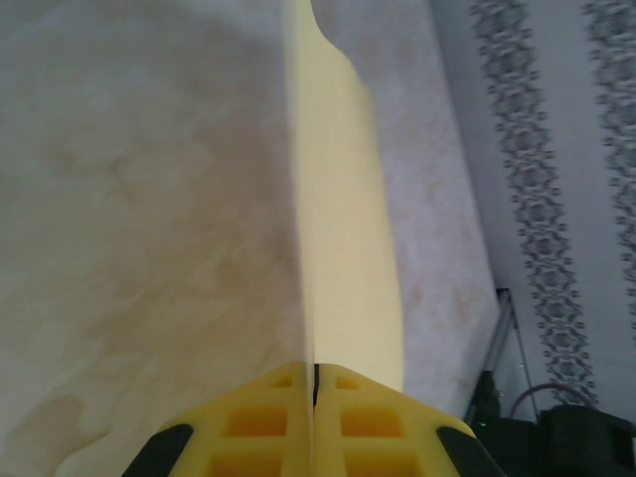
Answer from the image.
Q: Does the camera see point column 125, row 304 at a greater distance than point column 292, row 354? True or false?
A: False
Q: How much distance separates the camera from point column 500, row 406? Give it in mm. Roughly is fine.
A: 542
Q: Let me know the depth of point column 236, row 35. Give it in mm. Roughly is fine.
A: 239
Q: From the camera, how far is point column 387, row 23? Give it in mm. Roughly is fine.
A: 423
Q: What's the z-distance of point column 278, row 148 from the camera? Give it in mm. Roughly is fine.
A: 258
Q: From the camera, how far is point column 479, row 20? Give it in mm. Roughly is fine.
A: 579
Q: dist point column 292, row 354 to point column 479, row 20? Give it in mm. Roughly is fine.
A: 586
